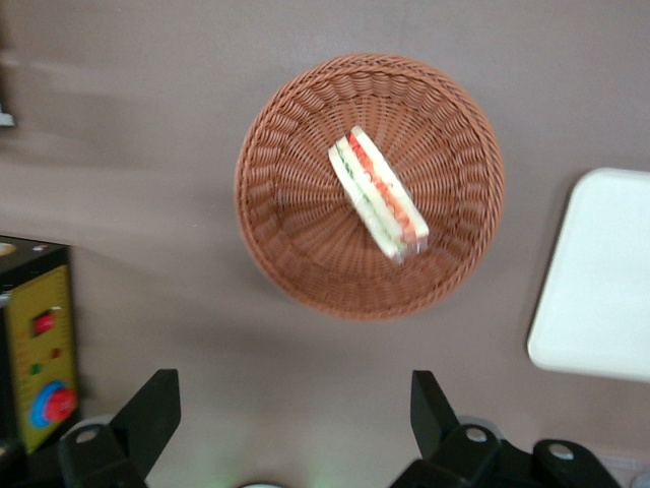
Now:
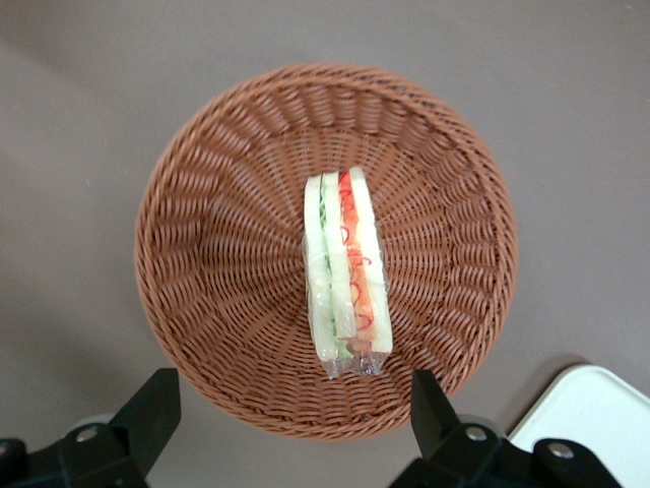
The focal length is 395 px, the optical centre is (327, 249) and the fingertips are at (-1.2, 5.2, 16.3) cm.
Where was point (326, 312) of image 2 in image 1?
[380, 228]
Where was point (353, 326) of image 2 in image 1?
[399, 228]
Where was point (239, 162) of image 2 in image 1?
[278, 162]
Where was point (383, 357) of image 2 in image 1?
[425, 238]
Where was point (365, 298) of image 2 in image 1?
[398, 208]
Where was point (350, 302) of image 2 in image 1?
[391, 215]
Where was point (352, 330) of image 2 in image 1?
[400, 231]
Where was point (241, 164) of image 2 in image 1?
[280, 163]
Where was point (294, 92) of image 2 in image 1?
[290, 102]
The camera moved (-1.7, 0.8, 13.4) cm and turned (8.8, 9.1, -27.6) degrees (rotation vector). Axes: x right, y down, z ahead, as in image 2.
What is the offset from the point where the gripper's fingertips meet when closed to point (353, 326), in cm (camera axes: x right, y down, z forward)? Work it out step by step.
Match in image 1: (399, 228)
Lens distortion: small
Without the rotation = (399, 228) rotated by (-8.8, -9.1, 27.6) degrees = (325, 307)
Shift in x = 325 - 353 = -28 px
Pixels from centre = 325 - 327 = -2 px
Depth = (focal length * move right - pixels from centre * move ahead) / shift = (395 * (-1.7) - (-2) * 13.4) / (-28) = (-671.5 - (-26.8)) / (-28) = -644.7 / (-28) = 23.0 cm
Right of the camera = (x - centre x) * depth / focal length = (353 - 327) * 23.0 / 395 = 1.5 cm
Down from the camera = (y - centre y) * depth / focal length = (326 - 249) * 23.0 / 395 = 4.5 cm
Offset = (right, down, depth) - fingertips = (1.5, 4.5, 23.0) - (-1.2, 5.2, 16.3) = (2.7, -0.7, 6.7) cm
Between the fingers? no
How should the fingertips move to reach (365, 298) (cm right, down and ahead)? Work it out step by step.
Match in image 1: (398, 208)
Lens distortion: small
Without the rotation = (398, 208) rotated by (-8.8, -9.1, 27.6) degrees = (333, 289)
Shift in x = 333 - 365 = -32 px
Pixels from centre = 333 - 327 = 6 px
Depth = (focal length * move right - pixels from centre * move ahead) / shift = (395 * (-1.7) - 6 * 13.4) / (-32) = (-671.5 - 80.4) / (-32) = -751.9 / (-32) = 23.5 cm
Right of the camera = (x - centre x) * depth / focal length = (365 - 327) * 23.5 / 395 = 2.3 cm
Down from the camera = (y - centre y) * depth / focal length = (298 - 249) * 23.5 / 395 = 2.9 cm
Offset = (right, down, depth) - fingertips = (2.3, 2.9, 23.5) - (-1.2, 5.2, 16.3) = (3.5, -2.3, 7.2) cm
Between the fingers? no
